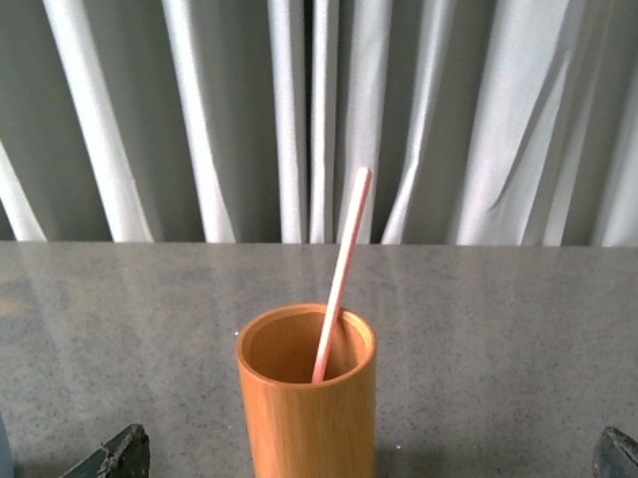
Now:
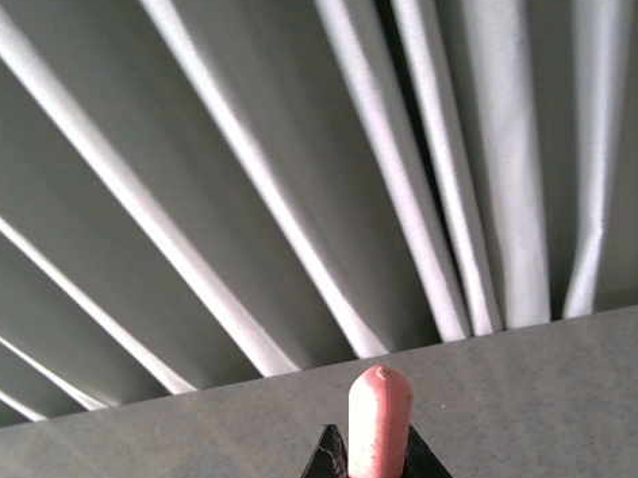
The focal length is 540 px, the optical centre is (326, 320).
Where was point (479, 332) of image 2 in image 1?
[313, 240]
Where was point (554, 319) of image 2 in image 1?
[373, 242]
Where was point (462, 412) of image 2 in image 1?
[283, 279]
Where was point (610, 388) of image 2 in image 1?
[399, 280]
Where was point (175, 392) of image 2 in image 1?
[19, 238]
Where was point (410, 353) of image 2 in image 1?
[252, 245]
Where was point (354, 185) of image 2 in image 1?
[248, 73]
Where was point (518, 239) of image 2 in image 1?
[359, 151]
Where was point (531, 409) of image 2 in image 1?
hidden
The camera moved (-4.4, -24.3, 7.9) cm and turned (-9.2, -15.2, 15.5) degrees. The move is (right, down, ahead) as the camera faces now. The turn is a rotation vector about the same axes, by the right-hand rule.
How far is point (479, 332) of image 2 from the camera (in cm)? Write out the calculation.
In image 1: (313, 240)
Lens distortion: small
Corrected for the turn = (313, 240) rotated by (9.2, 15.2, -15.5) degrees = (425, 133)
Disparity in y = 133 - 332 = -199 px
Pixels from centre = 133 - 320 = -187 px
Depth = (focal length · move down - pixels from centre · move ahead) / disparity = (540 · (-24.3) - (-187) · 7.9) / (-199) = (-13122 - (-1477.3)) / (-199) = -11644.7 / (-199) = 58.5 cm
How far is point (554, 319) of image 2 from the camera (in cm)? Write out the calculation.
In image 1: (373, 242)
Lens distortion: small
Corrected for the turn = (373, 242) rotated by (9.2, 15.2, -15.5) degrees = (490, 113)
Disparity in y = 113 - 319 = -206 px
Pixels from centre = 113 - 320 = -207 px
Depth = (focal length · move down - pixels from centre · move ahead) / disparity = (540 · (-24.3) - (-207) · 7.9) / (-206) = (-13122 - (-1635.3)) / (-206) = -11486.7 / (-206) = 55.8 cm
